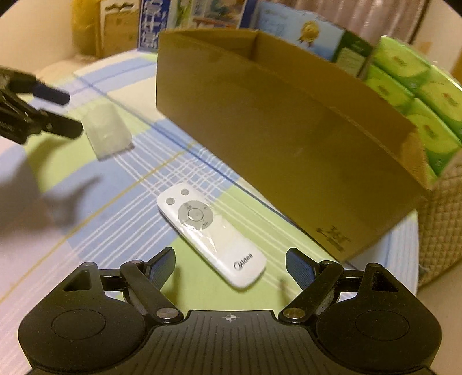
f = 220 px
I need the width of the white remote control near (230, 253). (Unit: cm)
3.7cm.
Work out how far the white remote control near (230, 253) is from the camera's viewpoint. (Unit: cm)
17.3cm.
